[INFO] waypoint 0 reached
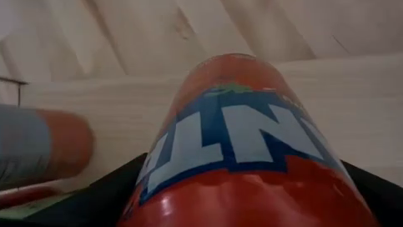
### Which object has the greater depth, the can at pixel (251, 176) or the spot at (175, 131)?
The more distant is the spot at (175, 131).

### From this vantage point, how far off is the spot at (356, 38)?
It's roughly 258 millimetres from the lens.

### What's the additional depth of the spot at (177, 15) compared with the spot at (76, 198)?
Looks like 240 millimetres.

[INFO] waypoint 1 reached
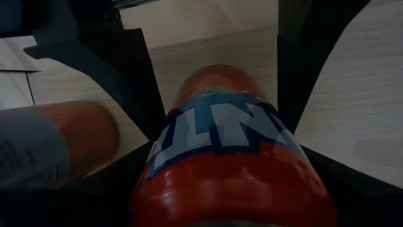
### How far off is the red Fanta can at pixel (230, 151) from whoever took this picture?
Estimated at 55 millimetres.

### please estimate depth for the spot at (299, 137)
Approximately 152 millimetres.

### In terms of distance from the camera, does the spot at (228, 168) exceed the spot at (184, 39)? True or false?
false

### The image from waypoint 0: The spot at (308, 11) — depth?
Estimated at 272 millimetres.

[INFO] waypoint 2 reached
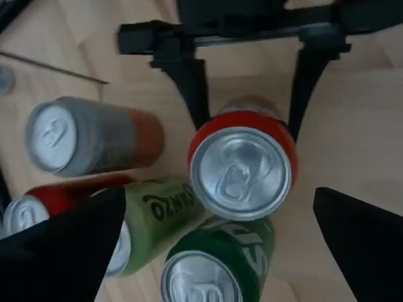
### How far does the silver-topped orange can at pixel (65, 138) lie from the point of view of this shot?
About 194 millimetres from the camera.

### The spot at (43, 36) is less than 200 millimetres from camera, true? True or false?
false

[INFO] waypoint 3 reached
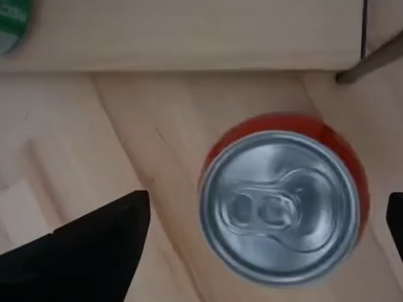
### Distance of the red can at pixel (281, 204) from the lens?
Close to 100 millimetres.

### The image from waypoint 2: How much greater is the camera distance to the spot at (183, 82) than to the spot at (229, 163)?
Roughly 52 millimetres.

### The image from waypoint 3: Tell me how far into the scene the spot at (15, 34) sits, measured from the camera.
Roughly 206 millimetres.

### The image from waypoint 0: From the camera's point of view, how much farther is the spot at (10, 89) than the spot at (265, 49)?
About 75 millimetres further away.

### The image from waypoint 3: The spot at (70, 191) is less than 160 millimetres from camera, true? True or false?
false

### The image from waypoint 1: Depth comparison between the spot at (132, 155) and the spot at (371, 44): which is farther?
The spot at (371, 44) sits farther back.

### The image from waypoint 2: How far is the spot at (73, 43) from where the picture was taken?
Looks like 404 millimetres.

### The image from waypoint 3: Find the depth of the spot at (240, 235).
Its depth is about 104 millimetres.

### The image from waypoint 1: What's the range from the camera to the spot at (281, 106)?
Somewhere near 92 millimetres.

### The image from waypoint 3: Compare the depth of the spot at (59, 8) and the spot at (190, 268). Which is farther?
The spot at (190, 268) is deeper.

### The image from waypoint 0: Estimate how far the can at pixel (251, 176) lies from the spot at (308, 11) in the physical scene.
approx 268 millimetres

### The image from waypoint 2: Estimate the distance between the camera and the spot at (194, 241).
Roughly 164 millimetres from the viewpoint.

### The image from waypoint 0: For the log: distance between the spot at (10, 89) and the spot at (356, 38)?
Close to 411 millimetres.

